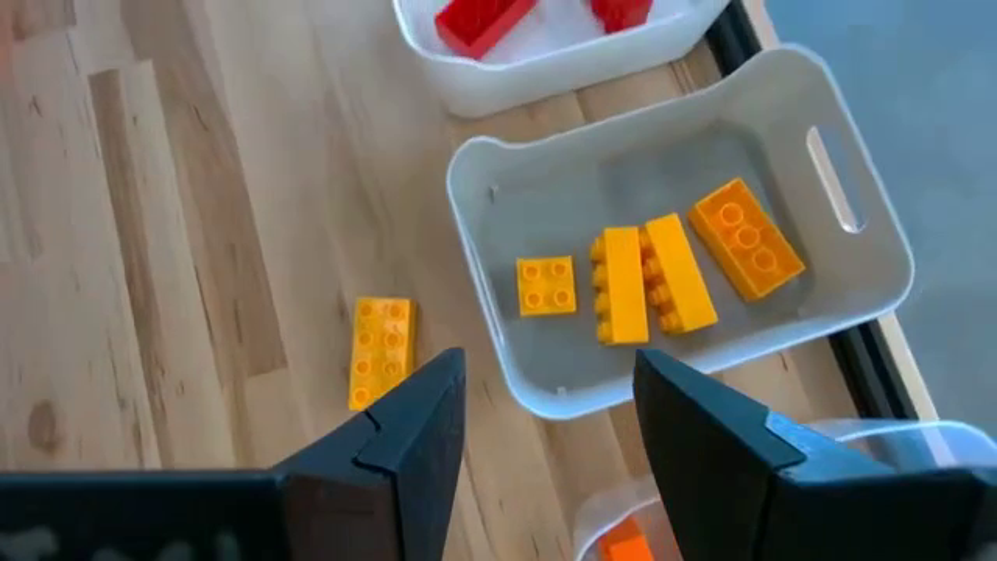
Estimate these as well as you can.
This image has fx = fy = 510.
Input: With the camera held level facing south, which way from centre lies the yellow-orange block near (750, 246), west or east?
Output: West
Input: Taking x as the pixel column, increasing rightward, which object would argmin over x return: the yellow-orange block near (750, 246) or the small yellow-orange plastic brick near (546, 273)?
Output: The small yellow-orange plastic brick
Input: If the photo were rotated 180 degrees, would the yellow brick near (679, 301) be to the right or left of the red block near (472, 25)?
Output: Left
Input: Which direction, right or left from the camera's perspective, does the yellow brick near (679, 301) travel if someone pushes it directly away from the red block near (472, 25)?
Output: Right
